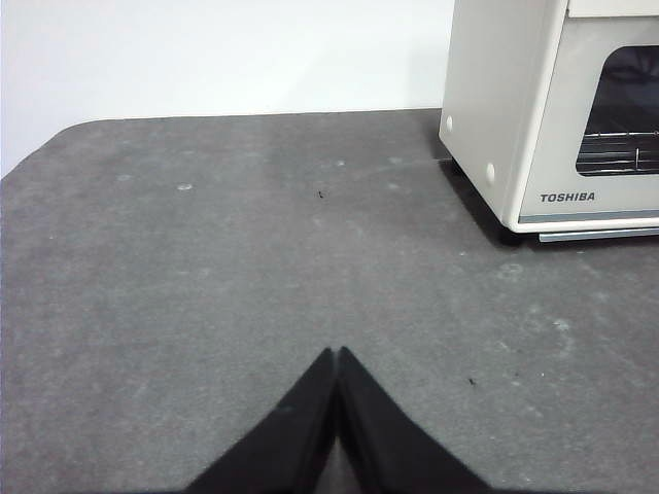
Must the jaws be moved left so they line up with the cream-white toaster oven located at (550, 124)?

No

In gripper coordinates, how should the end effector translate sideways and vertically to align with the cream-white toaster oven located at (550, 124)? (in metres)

right by 0.141 and up by 0.038

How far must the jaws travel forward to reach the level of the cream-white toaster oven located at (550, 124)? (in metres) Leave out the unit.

0.218

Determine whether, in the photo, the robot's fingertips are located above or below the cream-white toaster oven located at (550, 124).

Below

